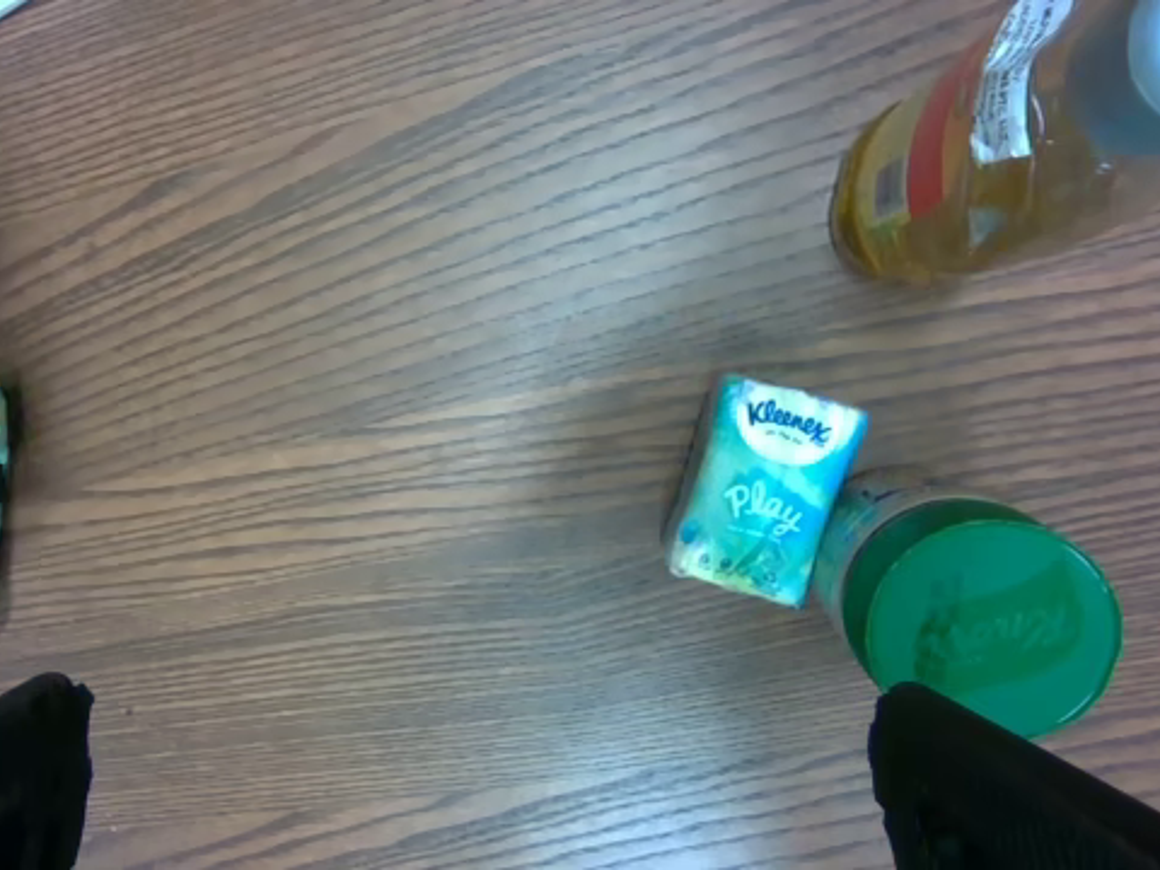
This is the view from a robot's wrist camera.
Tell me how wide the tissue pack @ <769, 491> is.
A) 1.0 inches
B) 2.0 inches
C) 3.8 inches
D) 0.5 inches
B) 2.0 inches
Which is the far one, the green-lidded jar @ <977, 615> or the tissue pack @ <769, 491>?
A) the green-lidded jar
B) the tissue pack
B) the tissue pack
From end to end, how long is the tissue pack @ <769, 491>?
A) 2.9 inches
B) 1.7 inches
A) 2.9 inches
